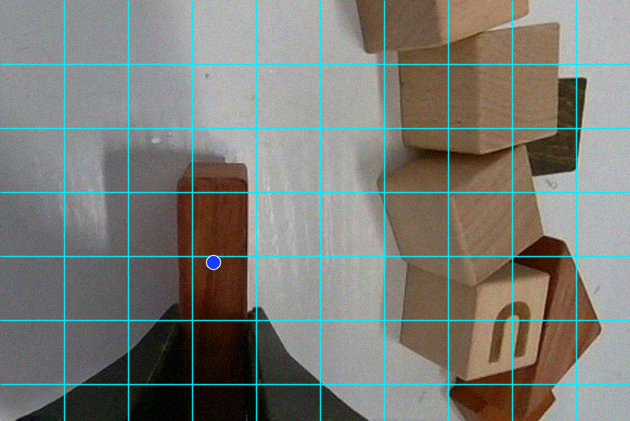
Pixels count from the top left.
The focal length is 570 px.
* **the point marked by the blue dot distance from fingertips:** 0.032 meters
